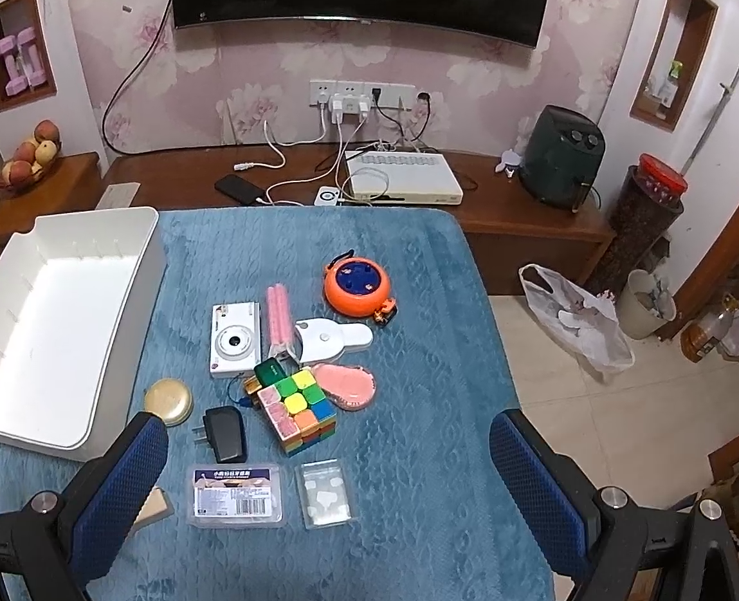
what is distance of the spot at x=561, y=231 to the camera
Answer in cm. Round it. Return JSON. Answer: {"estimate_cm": 113}
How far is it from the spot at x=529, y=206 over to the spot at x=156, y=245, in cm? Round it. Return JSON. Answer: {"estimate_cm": 110}
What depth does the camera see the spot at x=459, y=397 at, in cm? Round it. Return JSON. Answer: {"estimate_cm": 42}
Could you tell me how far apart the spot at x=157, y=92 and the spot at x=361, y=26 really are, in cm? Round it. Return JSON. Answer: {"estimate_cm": 67}
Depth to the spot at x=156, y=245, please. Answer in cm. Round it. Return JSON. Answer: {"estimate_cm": 43}
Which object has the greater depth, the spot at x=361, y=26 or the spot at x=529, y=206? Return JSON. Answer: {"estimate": "spot at x=529, y=206"}
